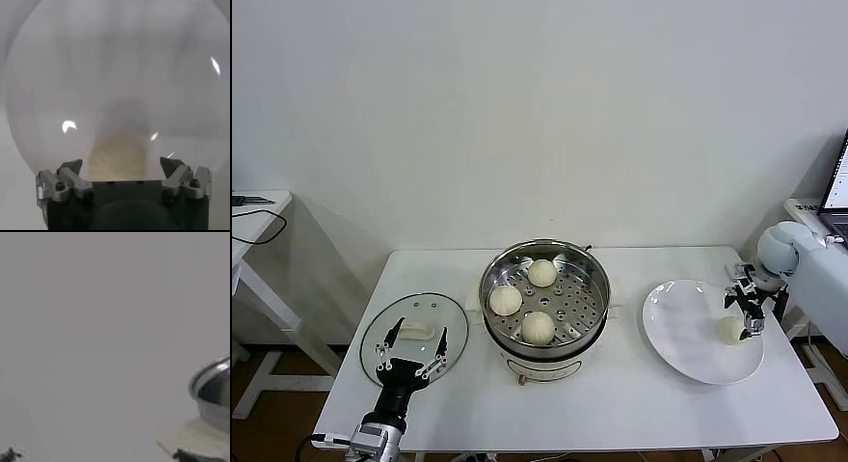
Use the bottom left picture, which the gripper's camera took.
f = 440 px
Along the camera's viewing axis, point (34, 289) is 0.615 meters out.
Seen from the camera, point (87, 265) lies at a depth of 0.625 meters.
Point (58, 425) is at a depth of 0.647 meters.
In this image, the depth of point (195, 303) is roughly 0.661 meters.
The segment joining point (106, 458) and point (164, 325) has a length of 0.221 meters.
